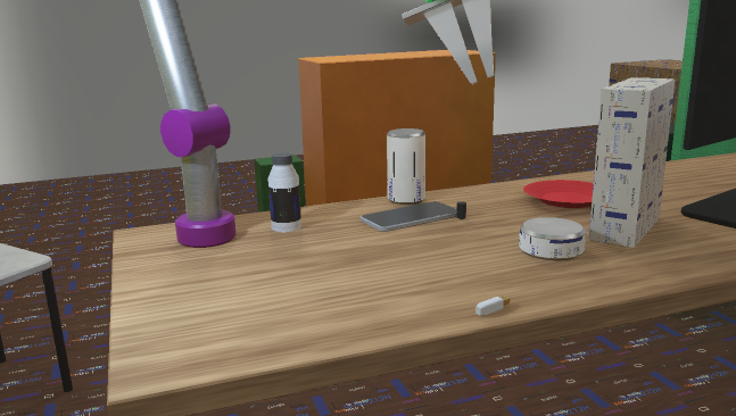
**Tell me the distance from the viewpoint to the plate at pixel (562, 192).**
The plate at pixel (562, 192) sits about 1157 mm away.

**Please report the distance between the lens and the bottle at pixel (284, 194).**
Estimated at 980 mm.

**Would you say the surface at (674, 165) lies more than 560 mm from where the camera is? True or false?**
true

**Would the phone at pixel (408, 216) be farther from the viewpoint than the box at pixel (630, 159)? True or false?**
true

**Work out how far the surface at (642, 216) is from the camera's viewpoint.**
Its depth is about 910 mm.

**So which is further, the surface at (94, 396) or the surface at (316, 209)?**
The surface at (94, 396) is further away.

